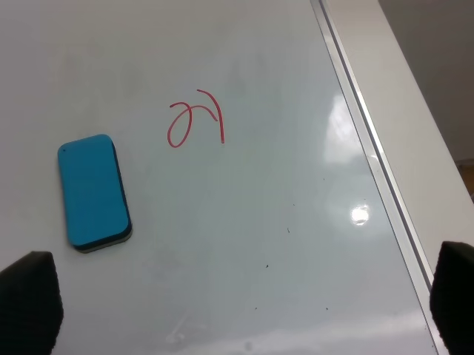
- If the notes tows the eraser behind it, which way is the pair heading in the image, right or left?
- Right.
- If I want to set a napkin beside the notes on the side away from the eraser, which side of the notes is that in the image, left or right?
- Right.
